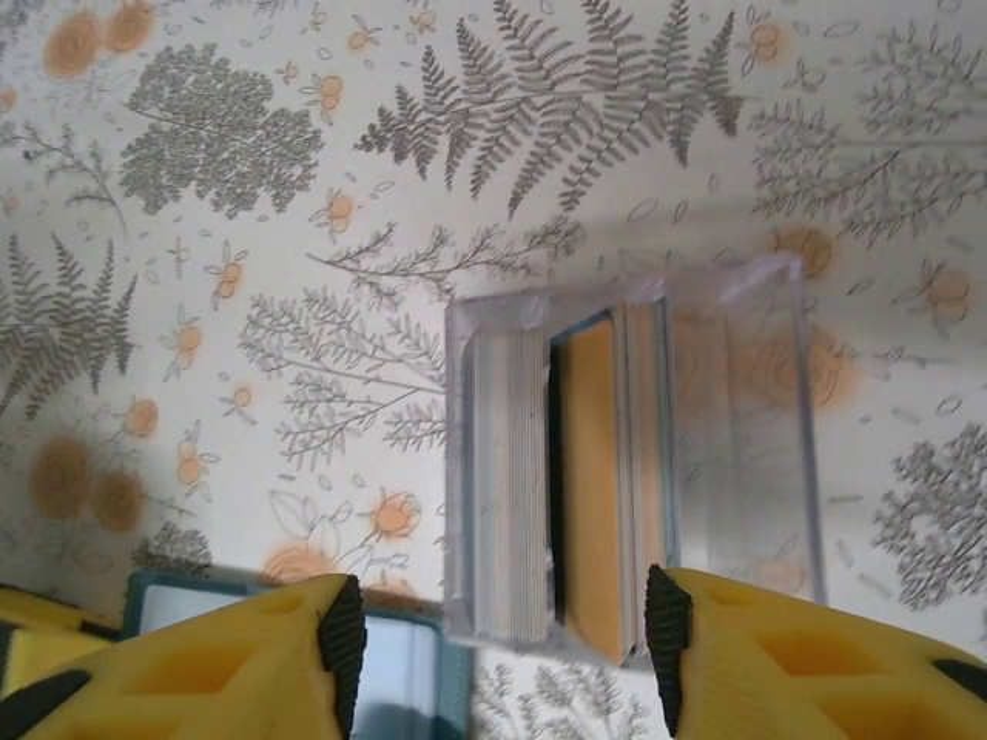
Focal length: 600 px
For this frame, decide whether the end effector is aligned with the credit cards @ <518, 463> to within 4 cm. Yes.
Does the orange card @ <594, 477> appear on the left or right relative to the tool tip? Right, that's it.
What is the depth value of the orange card @ <594, 477> in centimetres? It's roughly 15.6 cm from the lens.
Project the fingertip-to-credit cards @ <518, 463> vector onto the approach axis: how long is it in centimetres? Around 6.9 cm forward.
